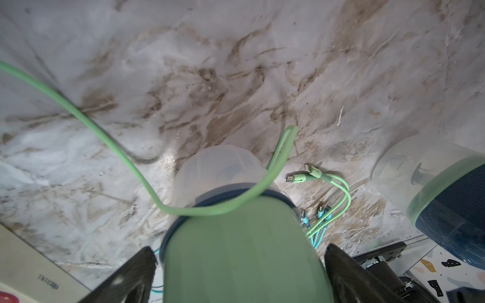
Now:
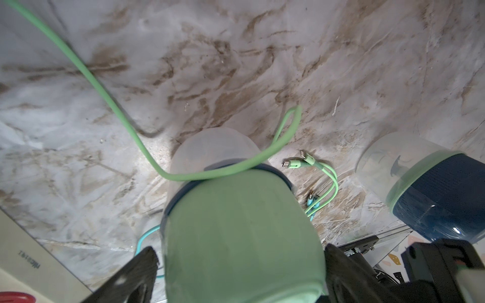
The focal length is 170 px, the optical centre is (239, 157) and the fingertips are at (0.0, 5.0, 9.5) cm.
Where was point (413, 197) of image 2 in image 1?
[437, 211]
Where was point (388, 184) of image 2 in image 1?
[408, 194]
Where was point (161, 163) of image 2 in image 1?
[160, 189]
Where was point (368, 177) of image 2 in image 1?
[386, 186]
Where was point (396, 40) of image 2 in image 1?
[406, 38]
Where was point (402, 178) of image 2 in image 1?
[424, 189]
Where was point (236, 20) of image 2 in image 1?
[219, 46]
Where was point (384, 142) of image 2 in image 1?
[402, 148]
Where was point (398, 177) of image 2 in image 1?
[421, 187]
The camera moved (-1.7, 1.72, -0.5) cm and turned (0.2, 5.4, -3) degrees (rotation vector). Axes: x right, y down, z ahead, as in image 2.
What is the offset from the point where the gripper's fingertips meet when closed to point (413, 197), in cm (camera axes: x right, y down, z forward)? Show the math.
Same point in image 1: (437, 211)
Lens distortion: small
Without the rotation = (437, 211) rotated by (-0.2, -5.4, 3) degrees = (400, 215)
Shift in y = 215 − 197 = 18 px
Pixels from centre = 215 − 157 = 58 px
Depth = (focal length × move down − pixels from centre × move ahead) / shift = (170 × 1.72 − 58 × (-0.5)) / 18 = (292.4 − (-29)) / 18 = 321.4 / 18 = 17.9 cm
Right of the camera ≈ 18.3 cm
Down from the camera ≈ 3.9 cm
From the fingertips = (right, down, depth) − fingertips = (18.3, 3.9, 17.9) − (0.0, 5.0, 9.5) = (18.3, -1.1, 8.4) cm
Is that point where the fingertips would close? no
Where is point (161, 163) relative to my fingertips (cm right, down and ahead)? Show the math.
Same point in image 1: (160, 189)
Lens distortion: small
Without the rotation = (160, 189) rotated by (-0.2, -5.4, 3) degrees = (138, 186)
Shift in x = 138 − 161 = -23 px
Pixels from centre = 138 − 239 = -101 px
Depth = (focal length × move right − pixels from centre × move ahead) / shift = (170 × (-1.7) − (-101) × (-0.5)) / (-23) = (-289 − 50.5) / (-23) = -339.5 / (-23) = 14.8 cm
Right of the camera = (x − centre x) × depth / focal length = (161 − 239) × 14.8 / 170 = -6.8 cm
Down from the camera = (y − centre y) × depth / focal length = (163 − 157) × 14.8 / 170 = 0.5 cm
From the fingertips = (right, down, depth) − fingertips = (-6.8, 0.5, 14.8) − (0.0, 5.0, 9.5) = (-6.8, -4.5, 5.3) cm
Is that point where the fingertips would close? no
